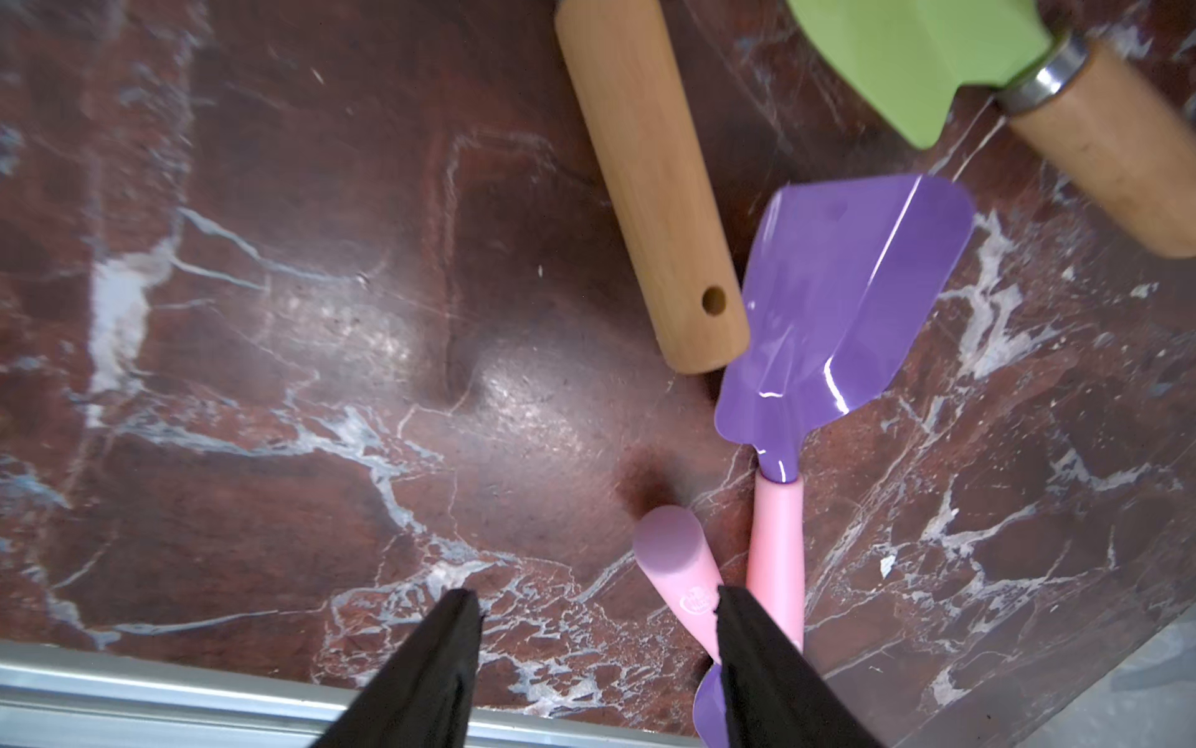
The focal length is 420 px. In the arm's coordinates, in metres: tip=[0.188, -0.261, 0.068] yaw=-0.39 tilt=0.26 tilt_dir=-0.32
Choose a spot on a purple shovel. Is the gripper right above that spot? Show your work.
Purple shovel: at (857, 247)
Spot straight below the gripper: (552, 451)
Error right in the picture: about 0.087 m
Error up in the picture: about 0.065 m
Picture right, in the arm's axes = (cos(yaw), sin(yaw)) = (cos(-0.39), sin(-0.39)) = (0.925, -0.380)
Picture up, in the arm's axes = (-sin(yaw), cos(yaw)) = (0.380, 0.925)
Move = error right * picture right + error up * picture up = 0.087 * (0.925, -0.380) + 0.065 * (0.380, 0.925) = (0.105, 0.027) m
New position = tip + move = (0.188, -0.261) + (0.105, 0.027) = (0.293, -0.234) m
Distance to move = sqrt(0.105^2 + 0.027^2) = 0.108 m
Lined up (within 0.02 m)? 0.108 >= 0.02, so no
